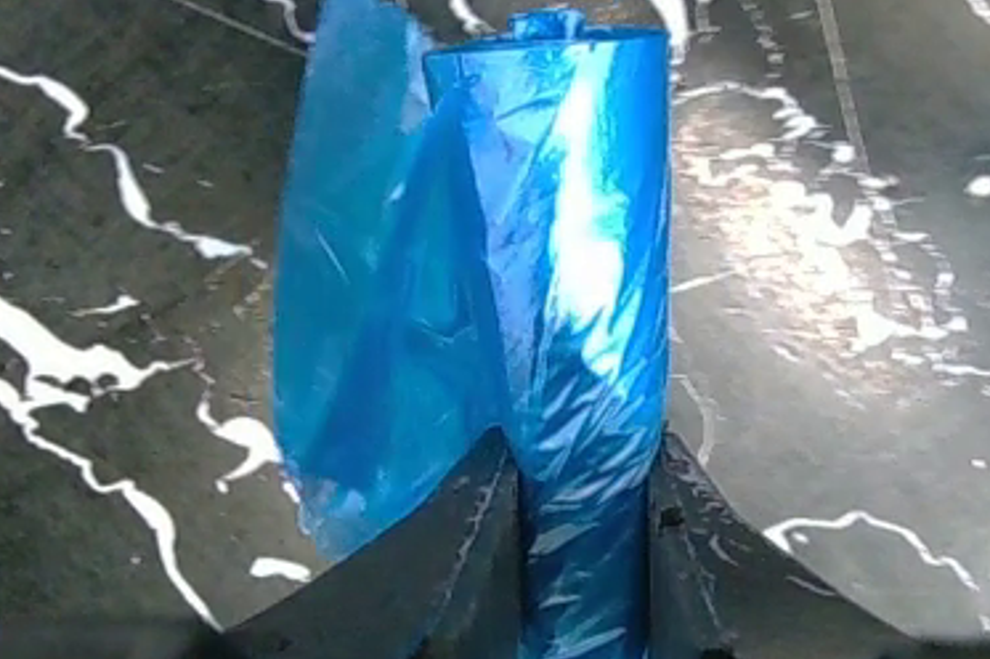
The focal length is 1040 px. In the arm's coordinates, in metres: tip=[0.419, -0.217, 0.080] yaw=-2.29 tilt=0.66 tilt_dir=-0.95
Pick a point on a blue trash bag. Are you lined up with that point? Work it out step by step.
Blue trash bag: at (476, 187)
Where the gripper would land if lowered vertically: (582, 449)
Gap right in the picture: about -0.016 m
Gap up in the picture: about 0.041 m
Picture right, in the arm's axes = (cos(yaw), sin(yaw)) = (cos(-2.29), sin(-2.29)) = (-0.659, -0.752)
Picture up, in the arm's axes = (-sin(yaw), cos(yaw)) = (0.752, -0.659)
Move = gap right * picture right + gap up * picture up = -0.016 * (-0.659, -0.752) + 0.041 * (0.752, -0.659) = (0.041, -0.015) m
New position = tip + move = (0.419, -0.217) + (0.041, -0.015) = (0.460, -0.232) m
Distance to move = sqrt(0.041^2 + (-0.015)^2) = 0.044 m
Lined up (within 0.02 m)? 0.044 >= 0.02, so no
